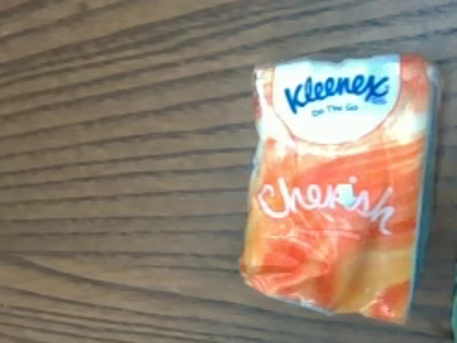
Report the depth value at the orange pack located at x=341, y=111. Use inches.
6.6 inches
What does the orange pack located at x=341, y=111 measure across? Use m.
0.051 meters
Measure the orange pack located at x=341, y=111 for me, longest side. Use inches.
2.9 inches
